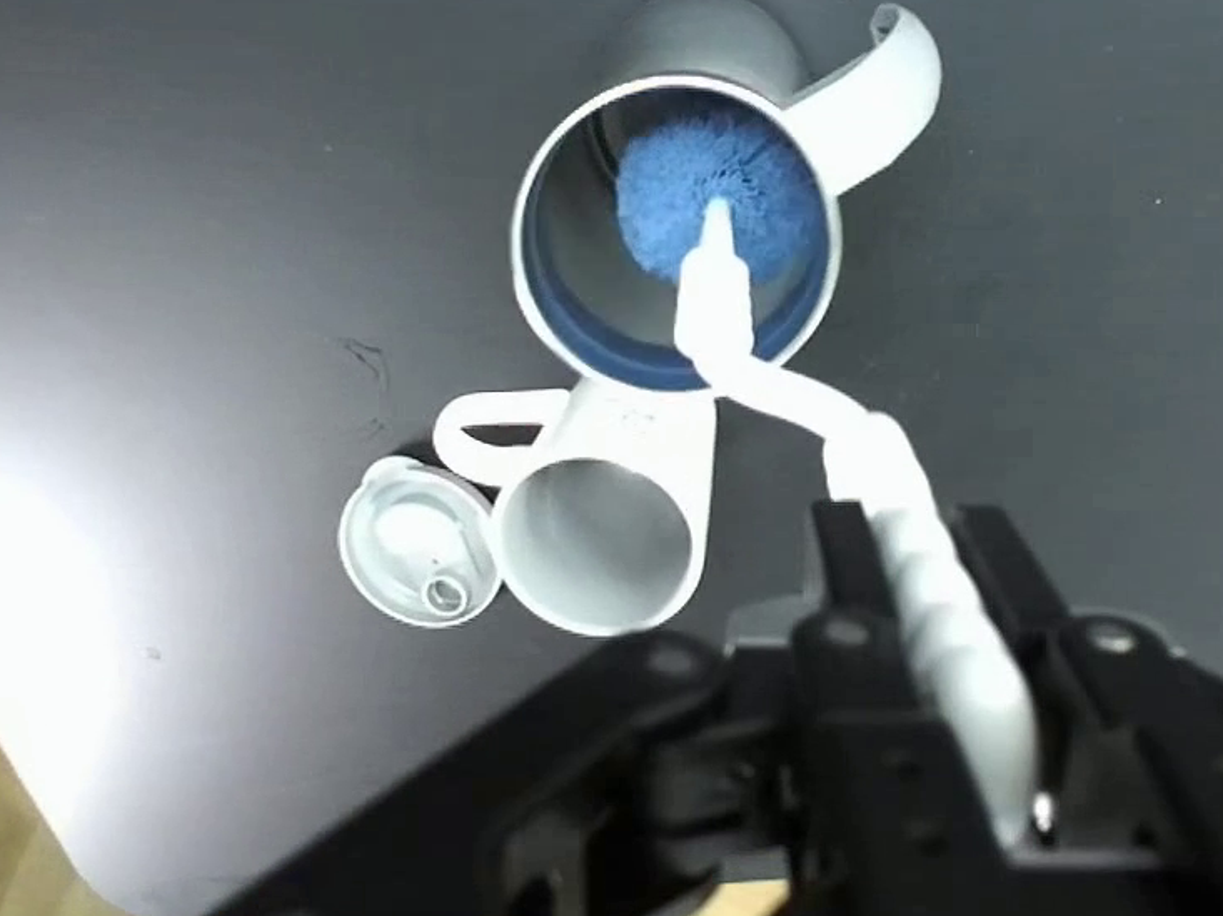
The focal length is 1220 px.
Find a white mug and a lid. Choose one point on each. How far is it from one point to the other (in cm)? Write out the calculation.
White mug: at (599, 508), depth ≈ 53.9 cm
Lid: at (422, 571), depth ≈ 64.2 cm
Offset in the image plane ≈ 10.8 cm
Depth offset = 64.2 − 53.9 = 10.3 cm
Total distance = √(offset in the image plane² + depth offset²) = √(10.8² + 10.3²) = 14.9 cm
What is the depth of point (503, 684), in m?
0.691
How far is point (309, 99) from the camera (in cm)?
55.2
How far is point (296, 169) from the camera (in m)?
0.568
